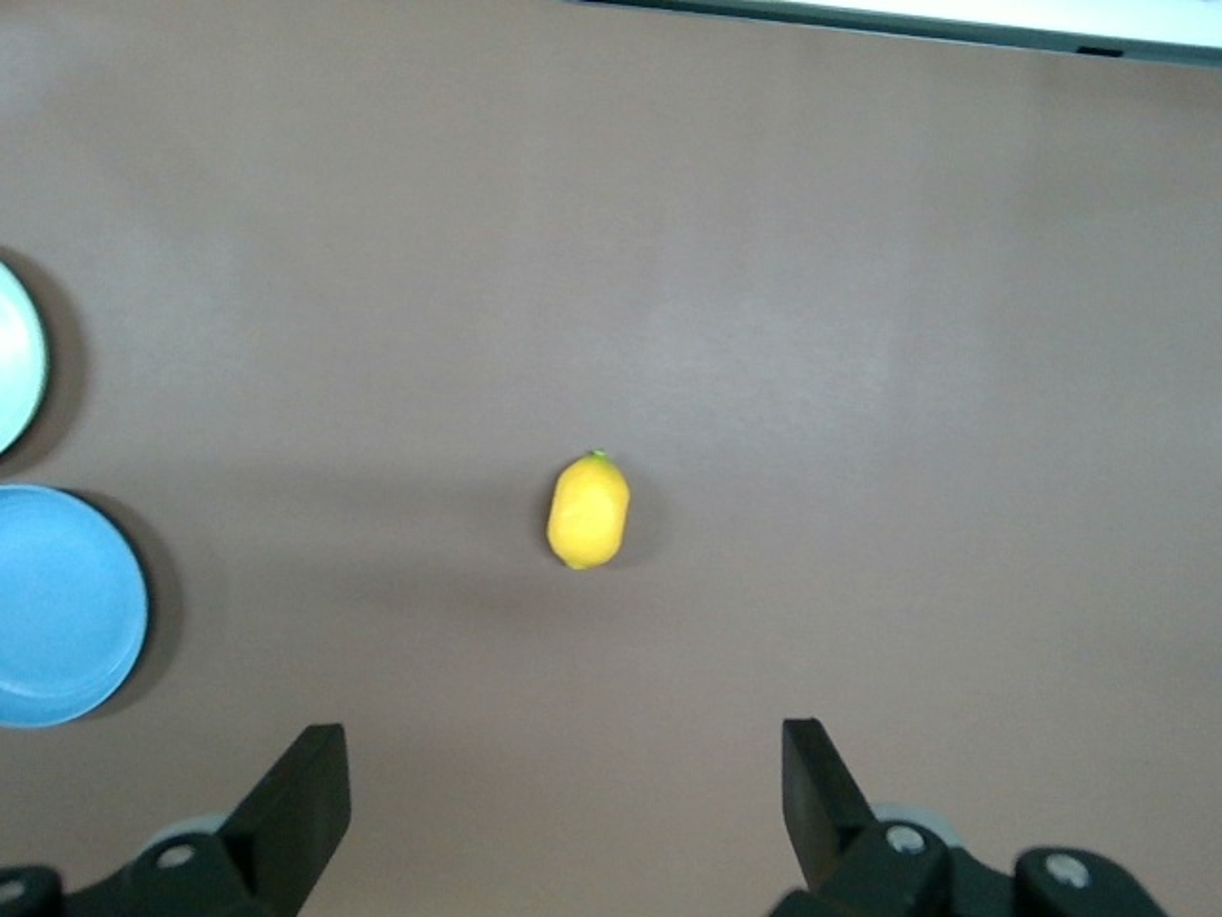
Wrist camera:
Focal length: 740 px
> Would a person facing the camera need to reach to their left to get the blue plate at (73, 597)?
no
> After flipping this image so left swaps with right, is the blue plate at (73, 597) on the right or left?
right
